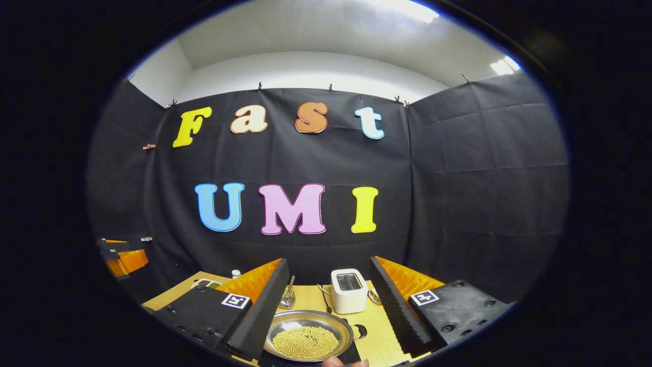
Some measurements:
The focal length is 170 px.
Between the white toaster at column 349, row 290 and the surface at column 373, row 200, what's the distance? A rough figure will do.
25 in
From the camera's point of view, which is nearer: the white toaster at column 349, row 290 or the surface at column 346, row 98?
The white toaster at column 349, row 290
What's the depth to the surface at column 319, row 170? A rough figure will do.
38 in
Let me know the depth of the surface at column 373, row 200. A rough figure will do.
39 in
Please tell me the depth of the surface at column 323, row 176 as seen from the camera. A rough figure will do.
38 in
